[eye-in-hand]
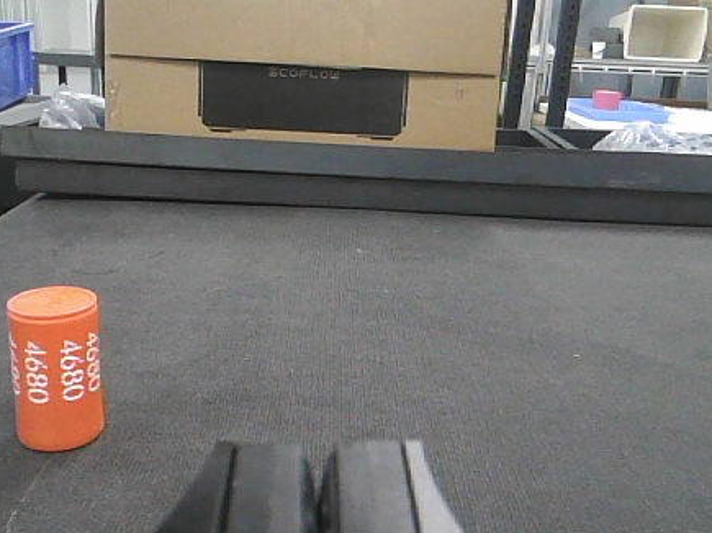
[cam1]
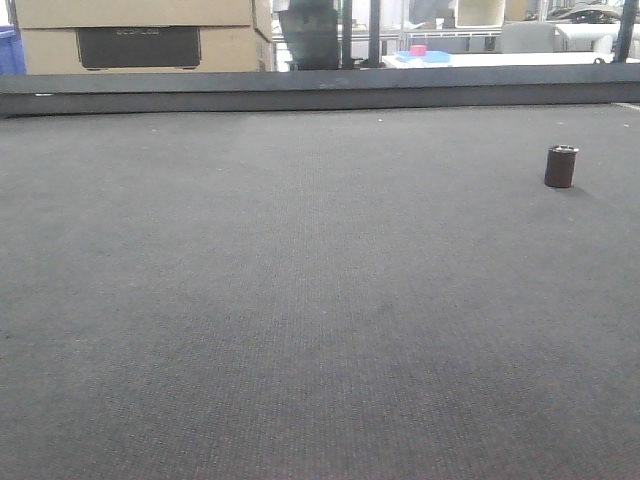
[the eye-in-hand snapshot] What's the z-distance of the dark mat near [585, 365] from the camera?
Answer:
56.0 centimetres, roughly.
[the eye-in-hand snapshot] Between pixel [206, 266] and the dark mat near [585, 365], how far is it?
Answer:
Somewhere around 33.4 centimetres.
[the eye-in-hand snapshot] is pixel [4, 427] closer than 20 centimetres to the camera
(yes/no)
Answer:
no
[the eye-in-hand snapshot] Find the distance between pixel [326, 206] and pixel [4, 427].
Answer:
53.9 centimetres
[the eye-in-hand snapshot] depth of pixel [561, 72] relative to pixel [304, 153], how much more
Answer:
Close to 80.5 centimetres.
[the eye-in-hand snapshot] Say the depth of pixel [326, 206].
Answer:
Around 92.0 centimetres.
